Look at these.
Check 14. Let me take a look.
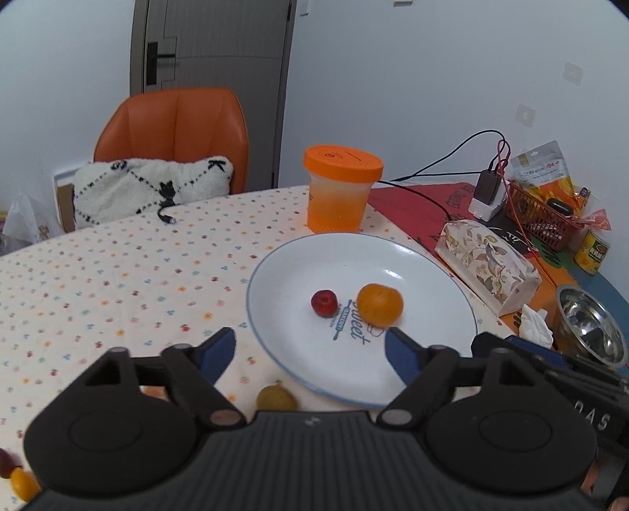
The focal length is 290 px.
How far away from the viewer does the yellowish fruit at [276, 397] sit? 17.7 centimeters
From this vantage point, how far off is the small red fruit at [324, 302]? 25.3 centimeters
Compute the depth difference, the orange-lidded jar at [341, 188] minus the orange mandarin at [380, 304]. 9.8 centimeters
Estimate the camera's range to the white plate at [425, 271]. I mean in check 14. 29.2 centimeters
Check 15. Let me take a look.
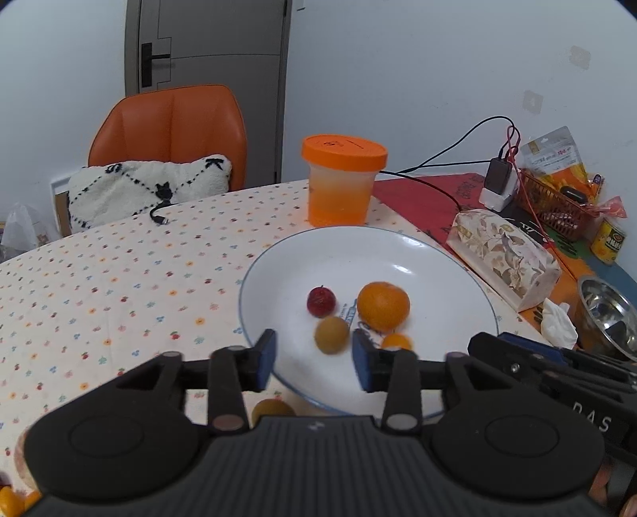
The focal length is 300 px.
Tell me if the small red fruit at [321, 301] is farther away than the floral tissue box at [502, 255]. no
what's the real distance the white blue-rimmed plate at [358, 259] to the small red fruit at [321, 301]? 7.5 centimeters
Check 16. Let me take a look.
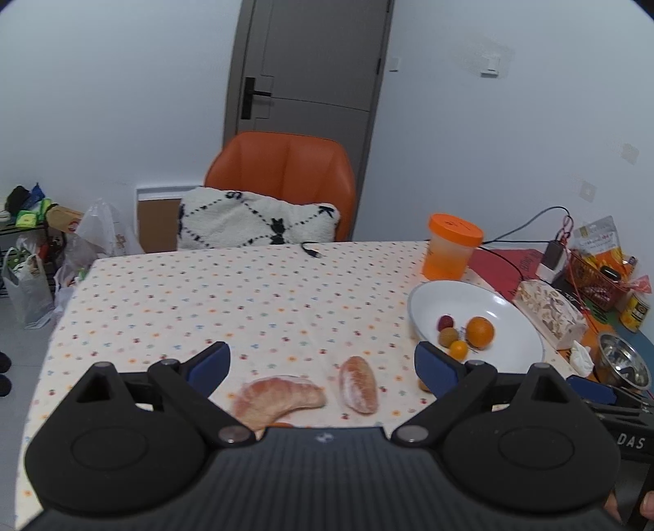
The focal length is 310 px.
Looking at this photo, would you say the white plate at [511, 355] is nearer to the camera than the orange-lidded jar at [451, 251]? yes
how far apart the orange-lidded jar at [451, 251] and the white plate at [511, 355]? 19.6 centimeters
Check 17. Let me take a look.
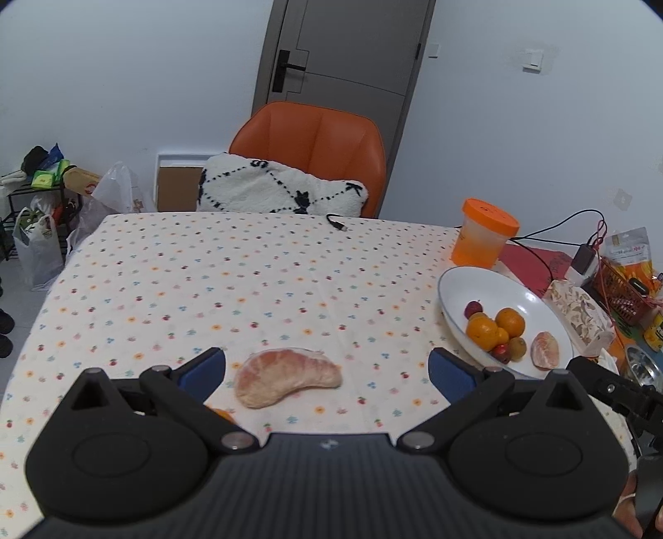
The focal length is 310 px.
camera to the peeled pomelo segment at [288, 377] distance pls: 23.0 centimeters
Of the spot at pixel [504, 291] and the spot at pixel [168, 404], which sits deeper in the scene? the spot at pixel [504, 291]
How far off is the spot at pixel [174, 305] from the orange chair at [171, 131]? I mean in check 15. 66.8 centimeters
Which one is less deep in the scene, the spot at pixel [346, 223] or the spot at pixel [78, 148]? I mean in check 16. the spot at pixel [346, 223]
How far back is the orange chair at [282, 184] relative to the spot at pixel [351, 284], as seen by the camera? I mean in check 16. 47.4 centimeters
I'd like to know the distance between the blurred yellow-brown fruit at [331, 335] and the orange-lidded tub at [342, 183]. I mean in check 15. 18.1 centimeters
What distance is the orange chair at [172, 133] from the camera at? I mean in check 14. 71.4 centimeters
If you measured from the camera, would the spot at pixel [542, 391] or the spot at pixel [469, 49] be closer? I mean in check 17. the spot at pixel [542, 391]
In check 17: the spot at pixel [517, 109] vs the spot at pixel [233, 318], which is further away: the spot at pixel [517, 109]
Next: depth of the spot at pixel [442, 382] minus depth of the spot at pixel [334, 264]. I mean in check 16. -39.5 centimeters
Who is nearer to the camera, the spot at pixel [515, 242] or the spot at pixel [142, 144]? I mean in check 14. the spot at pixel [515, 242]
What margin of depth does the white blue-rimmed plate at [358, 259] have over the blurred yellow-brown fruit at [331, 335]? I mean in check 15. 8.3 centimeters
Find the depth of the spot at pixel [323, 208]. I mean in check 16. 85.8 centimeters
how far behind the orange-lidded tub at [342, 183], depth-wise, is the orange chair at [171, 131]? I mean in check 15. 37.6 centimeters
